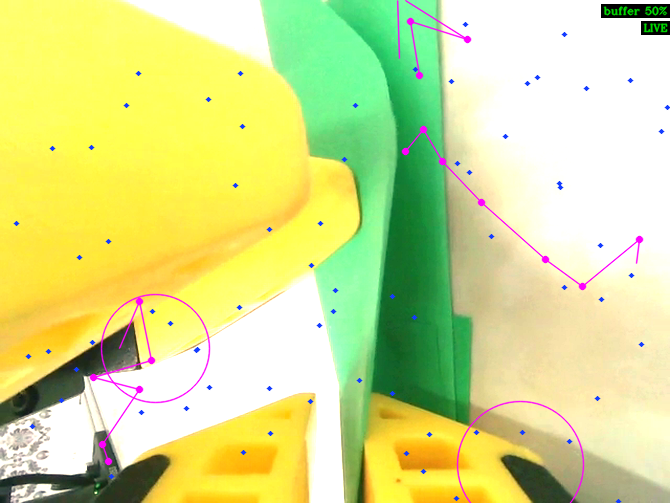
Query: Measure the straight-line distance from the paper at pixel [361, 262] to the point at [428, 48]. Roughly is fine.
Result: Approximately 5 centimetres.
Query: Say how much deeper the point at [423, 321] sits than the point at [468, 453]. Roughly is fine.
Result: Approximately 3 centimetres.
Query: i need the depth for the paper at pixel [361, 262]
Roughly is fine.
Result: Approximately 10 centimetres.
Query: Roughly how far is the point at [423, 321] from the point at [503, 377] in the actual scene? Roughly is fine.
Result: Approximately 2 centimetres.
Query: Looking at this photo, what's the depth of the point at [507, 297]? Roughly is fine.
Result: Approximately 8 centimetres.
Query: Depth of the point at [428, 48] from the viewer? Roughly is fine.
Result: Approximately 9 centimetres.
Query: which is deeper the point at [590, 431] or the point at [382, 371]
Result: The point at [382, 371].
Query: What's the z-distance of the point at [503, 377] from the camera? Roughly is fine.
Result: Approximately 8 centimetres.
